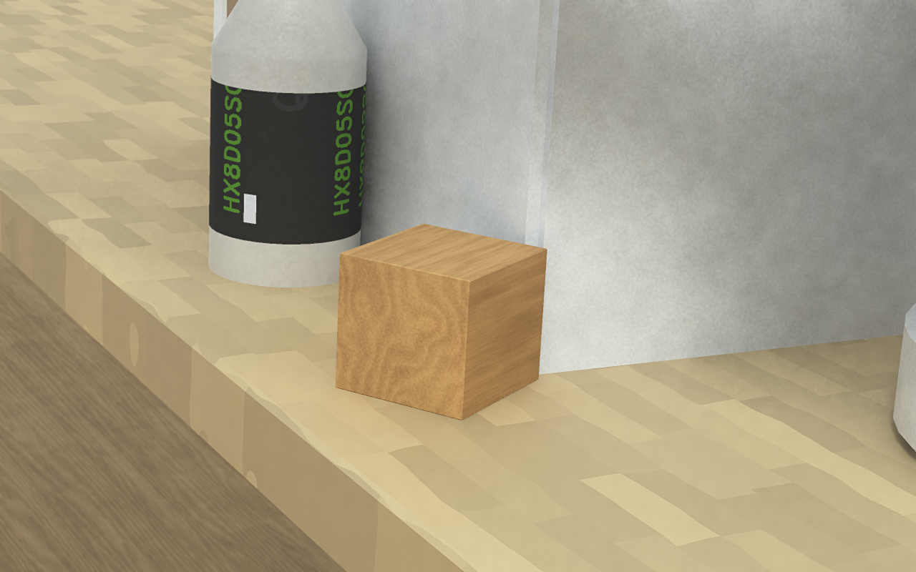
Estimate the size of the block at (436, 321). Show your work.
Actual size ≈ 6.0 cm
Edges: (338, 315), (541, 328)
Apparent size = √((541 − 338)² + (328 − 315)²) = 203 px
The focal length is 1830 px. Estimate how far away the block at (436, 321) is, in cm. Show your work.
Distance = focal length × actual size / apparent size = 1830 × 6.0 / 203 = 54.1 cm
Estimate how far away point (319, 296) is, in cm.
60.6
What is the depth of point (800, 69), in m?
0.551
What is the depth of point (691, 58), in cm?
53.3
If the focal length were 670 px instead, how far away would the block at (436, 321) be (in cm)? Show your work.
Distance = focal length × actual size / apparent size = 670 × 6.0 / 203 = 19.8 cm
